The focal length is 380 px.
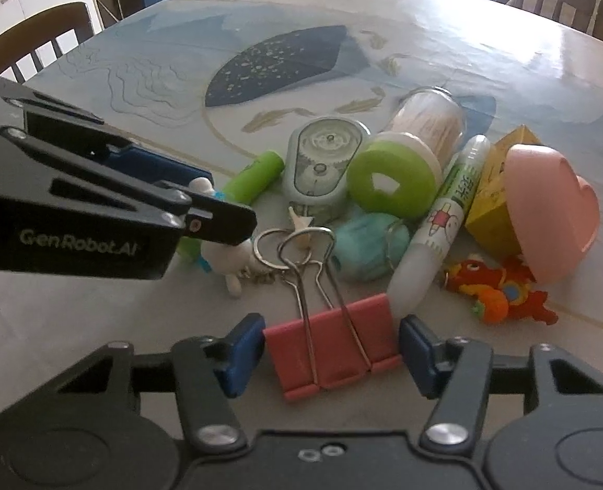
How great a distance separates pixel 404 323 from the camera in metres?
0.126

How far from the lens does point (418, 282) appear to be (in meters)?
0.159

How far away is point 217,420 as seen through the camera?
0.206ft

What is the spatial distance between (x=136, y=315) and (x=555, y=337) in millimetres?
208

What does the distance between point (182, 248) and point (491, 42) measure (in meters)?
0.373

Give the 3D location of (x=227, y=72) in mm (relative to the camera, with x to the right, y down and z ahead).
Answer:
(-70, -156, 327)

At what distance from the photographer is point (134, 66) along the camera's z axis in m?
0.365

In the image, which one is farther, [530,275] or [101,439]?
[530,275]

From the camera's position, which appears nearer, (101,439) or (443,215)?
(101,439)

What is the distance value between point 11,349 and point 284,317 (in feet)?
0.542

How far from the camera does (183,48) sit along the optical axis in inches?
14.80

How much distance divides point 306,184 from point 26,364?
0.622 ft

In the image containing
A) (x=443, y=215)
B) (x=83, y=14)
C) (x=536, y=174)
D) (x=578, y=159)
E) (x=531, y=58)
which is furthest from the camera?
(x=83, y=14)

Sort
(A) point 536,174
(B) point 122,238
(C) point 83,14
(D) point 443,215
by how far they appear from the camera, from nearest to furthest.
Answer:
(B) point 122,238
(A) point 536,174
(D) point 443,215
(C) point 83,14

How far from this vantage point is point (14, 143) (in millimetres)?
90

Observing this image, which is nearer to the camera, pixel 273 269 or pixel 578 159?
pixel 273 269

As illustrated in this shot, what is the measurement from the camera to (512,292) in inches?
6.21

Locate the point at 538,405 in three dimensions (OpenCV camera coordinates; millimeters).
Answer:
(45, 32, 60)

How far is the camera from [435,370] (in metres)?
0.095

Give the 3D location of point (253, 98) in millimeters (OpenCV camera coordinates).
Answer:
(-39, -114, 292)

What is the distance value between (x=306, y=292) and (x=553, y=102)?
0.272 metres

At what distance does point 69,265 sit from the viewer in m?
0.086

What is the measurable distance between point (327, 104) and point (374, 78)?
55 millimetres
